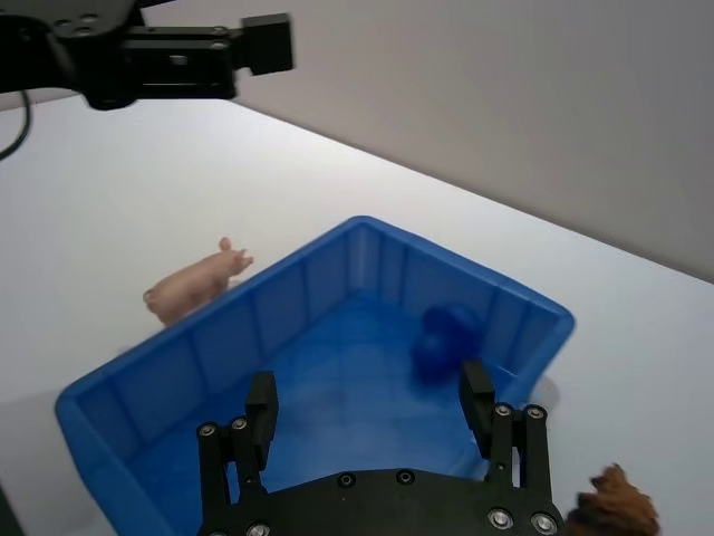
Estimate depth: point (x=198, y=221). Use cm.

47.8 cm

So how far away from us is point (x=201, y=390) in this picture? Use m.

0.283 m

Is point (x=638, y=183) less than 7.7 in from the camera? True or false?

false

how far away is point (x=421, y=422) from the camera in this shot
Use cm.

28.6 cm

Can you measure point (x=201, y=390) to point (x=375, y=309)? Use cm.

14.8 cm

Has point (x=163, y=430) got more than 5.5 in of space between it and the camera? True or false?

true

